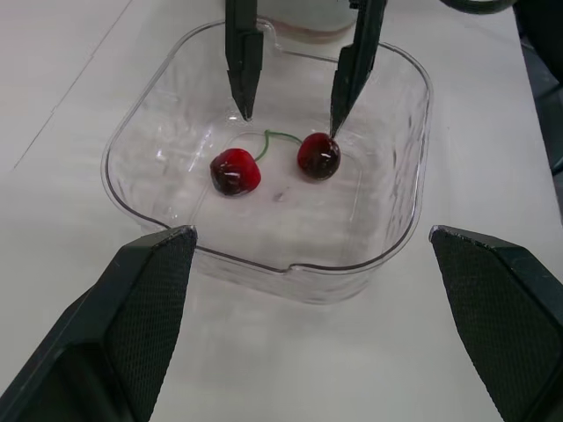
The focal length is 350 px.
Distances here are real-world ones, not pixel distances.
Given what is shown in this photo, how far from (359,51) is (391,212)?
0.115 m

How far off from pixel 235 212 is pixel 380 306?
0.373 ft

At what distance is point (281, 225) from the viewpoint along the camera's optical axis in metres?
0.239

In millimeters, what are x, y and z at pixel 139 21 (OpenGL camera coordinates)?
(-148, 193, -352)

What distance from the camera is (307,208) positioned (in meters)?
0.246

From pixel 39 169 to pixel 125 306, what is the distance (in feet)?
0.842

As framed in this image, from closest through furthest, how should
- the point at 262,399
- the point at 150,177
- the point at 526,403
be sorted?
the point at 526,403
the point at 262,399
the point at 150,177

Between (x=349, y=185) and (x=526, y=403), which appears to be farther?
(x=349, y=185)

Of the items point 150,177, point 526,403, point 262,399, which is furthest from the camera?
point 150,177

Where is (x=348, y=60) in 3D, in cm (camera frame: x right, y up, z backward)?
(3.4, 7.8, -18.0)

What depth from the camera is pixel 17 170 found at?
0.843 feet

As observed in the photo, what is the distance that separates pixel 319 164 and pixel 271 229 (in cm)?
5.6

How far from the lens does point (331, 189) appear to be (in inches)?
10.03

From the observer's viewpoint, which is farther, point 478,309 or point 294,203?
point 294,203

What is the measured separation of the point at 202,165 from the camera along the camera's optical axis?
0.260 metres

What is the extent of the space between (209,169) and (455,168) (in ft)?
0.616

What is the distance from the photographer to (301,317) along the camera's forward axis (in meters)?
0.208

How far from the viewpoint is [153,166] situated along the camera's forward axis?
0.797 feet

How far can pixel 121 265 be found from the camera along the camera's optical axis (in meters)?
0.070

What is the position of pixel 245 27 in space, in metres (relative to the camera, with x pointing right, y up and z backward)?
(-0.021, 0.100, -0.189)

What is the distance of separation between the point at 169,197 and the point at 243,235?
0.058 m

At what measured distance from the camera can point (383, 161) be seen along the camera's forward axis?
268 mm

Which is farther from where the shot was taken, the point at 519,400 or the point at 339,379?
the point at 339,379
